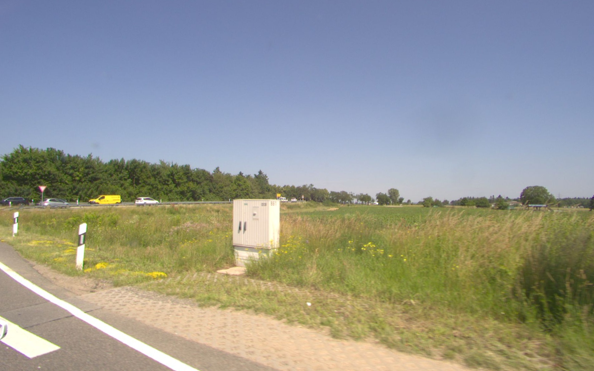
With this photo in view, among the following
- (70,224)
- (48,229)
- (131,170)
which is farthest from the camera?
(131,170)

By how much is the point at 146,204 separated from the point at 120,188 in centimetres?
1622

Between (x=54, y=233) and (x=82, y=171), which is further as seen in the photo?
(x=82, y=171)

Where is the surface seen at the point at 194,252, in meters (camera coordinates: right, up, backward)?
(-2.51, -1.59, -8.08)

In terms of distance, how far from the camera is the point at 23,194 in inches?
2234

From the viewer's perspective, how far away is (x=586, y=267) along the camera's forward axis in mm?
4527

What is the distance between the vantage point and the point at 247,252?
777 centimetres

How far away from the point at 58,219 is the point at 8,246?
1188 centimetres

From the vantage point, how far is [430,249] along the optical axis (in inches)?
275

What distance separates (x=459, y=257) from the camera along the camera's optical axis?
20.2 ft

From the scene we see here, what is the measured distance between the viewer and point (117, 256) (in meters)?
8.72

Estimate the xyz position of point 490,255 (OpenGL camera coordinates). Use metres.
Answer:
(2.99, -1.04, -5.03)

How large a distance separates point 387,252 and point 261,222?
2951 mm

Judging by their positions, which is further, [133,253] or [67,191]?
[67,191]

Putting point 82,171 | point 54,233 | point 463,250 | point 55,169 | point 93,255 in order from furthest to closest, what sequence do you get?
point 82,171 > point 55,169 > point 54,233 > point 93,255 > point 463,250

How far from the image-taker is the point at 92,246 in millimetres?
10676

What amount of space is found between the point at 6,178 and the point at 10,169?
2.34m

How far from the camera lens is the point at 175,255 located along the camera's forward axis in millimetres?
7993

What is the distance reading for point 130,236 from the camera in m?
11.9

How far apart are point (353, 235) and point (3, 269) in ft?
24.9

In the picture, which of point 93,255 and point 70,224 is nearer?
point 93,255

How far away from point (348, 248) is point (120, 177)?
77.5 metres

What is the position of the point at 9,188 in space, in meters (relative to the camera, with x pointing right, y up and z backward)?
(-47.80, -0.53, -55.26)
